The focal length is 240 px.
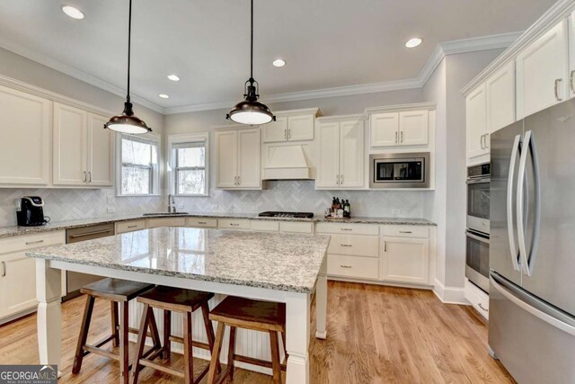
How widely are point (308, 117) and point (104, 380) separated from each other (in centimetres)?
357

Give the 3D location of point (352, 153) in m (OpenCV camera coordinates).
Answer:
(0.96, -0.57, 3.60)

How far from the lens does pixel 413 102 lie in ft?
12.0

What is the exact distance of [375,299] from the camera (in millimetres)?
2916

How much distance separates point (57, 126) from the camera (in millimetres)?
2830

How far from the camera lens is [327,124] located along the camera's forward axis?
3695 millimetres

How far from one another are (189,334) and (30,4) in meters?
3.07

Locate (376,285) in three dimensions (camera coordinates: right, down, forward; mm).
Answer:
(1231, 1286, 3365)

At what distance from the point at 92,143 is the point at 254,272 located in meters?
3.35

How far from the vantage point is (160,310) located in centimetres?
188

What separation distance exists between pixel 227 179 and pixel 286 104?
164 cm

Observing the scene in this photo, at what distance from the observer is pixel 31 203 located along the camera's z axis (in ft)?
8.82

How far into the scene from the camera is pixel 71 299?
2.84 metres

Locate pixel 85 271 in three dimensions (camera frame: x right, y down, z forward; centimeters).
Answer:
(-119, 47, 144)

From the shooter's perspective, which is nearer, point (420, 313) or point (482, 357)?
point (482, 357)

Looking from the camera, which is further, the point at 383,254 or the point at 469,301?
the point at 383,254

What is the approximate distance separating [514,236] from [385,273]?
1933mm

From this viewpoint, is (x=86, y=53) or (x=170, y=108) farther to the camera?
(x=170, y=108)

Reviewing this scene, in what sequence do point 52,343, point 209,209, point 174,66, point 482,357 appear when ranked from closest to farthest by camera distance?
1. point 52,343
2. point 482,357
3. point 174,66
4. point 209,209

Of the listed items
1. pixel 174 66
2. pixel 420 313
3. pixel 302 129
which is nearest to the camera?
pixel 420 313

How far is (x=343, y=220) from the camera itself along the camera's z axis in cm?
339

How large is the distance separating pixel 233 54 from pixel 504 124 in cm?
286

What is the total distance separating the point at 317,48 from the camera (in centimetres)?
282
